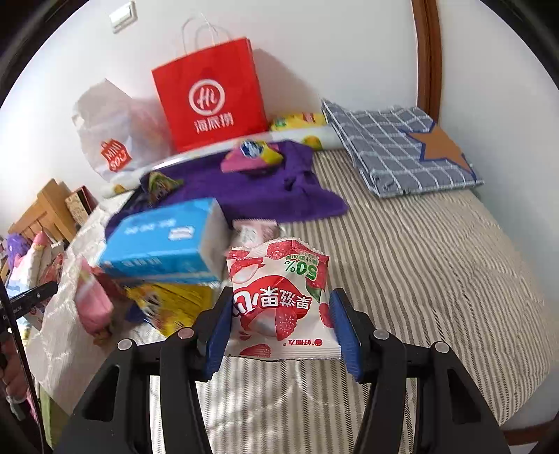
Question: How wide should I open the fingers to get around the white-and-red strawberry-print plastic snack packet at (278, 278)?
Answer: The white-and-red strawberry-print plastic snack packet at (278, 278) is roughly 1.9 in across.

